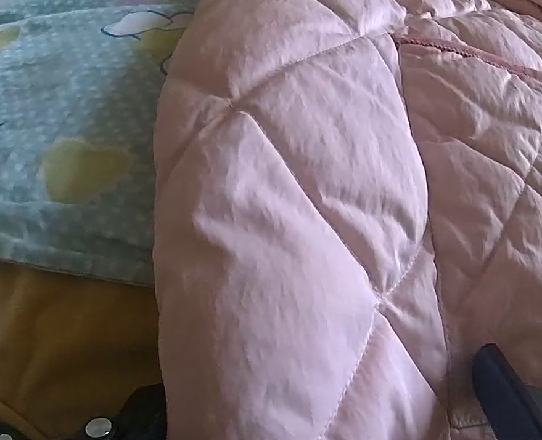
<question>In this picture, how far from the camera is pixel column 447, row 121? No need to be exact. Use a full sentence.</question>
<answer>The estimated depth of pixel column 447, row 121 from the camera is 125 mm.</answer>
<question>Point to a light-blue cartoon-print blanket, then give the depth in millimeters.</question>
<answer>column 32, row 96, 144 mm</answer>
<question>How far does the camera sit from the pink quilted jacket at column 402, row 158? No need to be exact. Use a full sentence.</question>
<answer>From the viewpoint of this photo, the pink quilted jacket at column 402, row 158 is 105 mm away.</answer>
